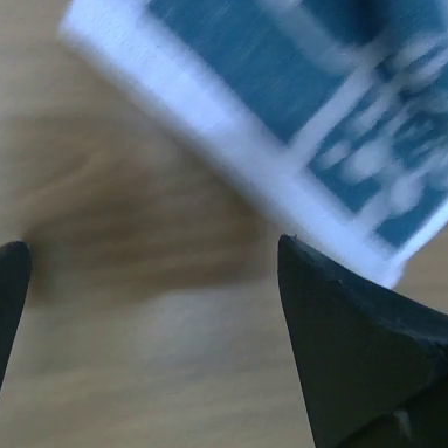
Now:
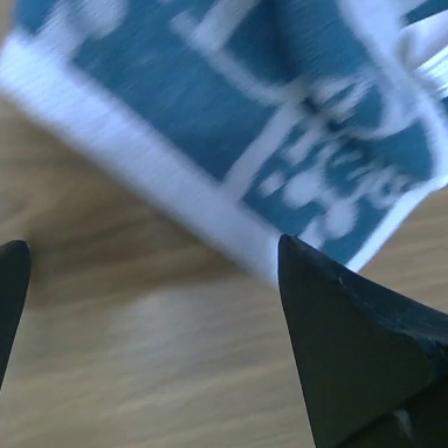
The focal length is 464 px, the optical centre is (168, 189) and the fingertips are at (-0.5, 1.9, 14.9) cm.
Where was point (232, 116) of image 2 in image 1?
[301, 79]
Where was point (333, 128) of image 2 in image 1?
[405, 97]
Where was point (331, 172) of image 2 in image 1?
[398, 144]
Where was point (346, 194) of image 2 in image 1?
[412, 169]
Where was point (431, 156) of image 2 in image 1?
out of view
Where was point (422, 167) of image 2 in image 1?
out of view
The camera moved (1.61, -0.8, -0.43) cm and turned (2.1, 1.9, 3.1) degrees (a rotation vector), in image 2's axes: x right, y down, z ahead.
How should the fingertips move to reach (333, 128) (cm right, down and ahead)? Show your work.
Match in image 1: (405, 97)
Lens distortion: small
Without the rotation = (405, 97) rotated by (-2.1, -1.9, -3.1) degrees = (380, 104)
Disparity in x = 380 − 333 = 47 px
Pixels from centre = 380 − 168 = 212 px
Depth = (focal length × move right − pixels from centre × move ahead) ÷ disparity = (464 × 1.61 − 212 × (-0.43)) ÷ 47 = (747.04 − (-91.16)) ÷ 47 = 838.2 ÷ 47 = 17.8 cm
Right of the camera = (x − centre x) × depth ÷ focal length = (333 − 168) × 17.8 ÷ 464 = 6.3 cm
Down from the camera = (y − centre y) × depth ÷ focal length = (128 − 189) × 17.8 ÷ 464 = -2.3 cm
From the fingertips = (right, down, depth) − fingertips = (6.3, -2.3, 17.8) − (-0.5, 1.9, 14.9) = (6.8, -4.2, 2.9) cm
Between the fingers? no
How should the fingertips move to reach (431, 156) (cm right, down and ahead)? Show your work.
Match in image 1: out of view, so can't triangulate
Estimated depth ≈ 17.1 cm
Right of the camera = (x − centre x) × depth ÷ focal length = (431 − 168) × 17.1 ÷ 464 = 9.7 cm
Down from the camera = (y − centre y) × depth ÷ focal length = (156 − 189) × 17.1 ÷ 464 = -1.2 cm
From the fingertips = (right, down, depth) − fingertips = (9.7, -1.2, 17.1) − (-0.5, 1.9, 14.9) = (10.2, -3.1, 2.2) cm
Between the fingers? no
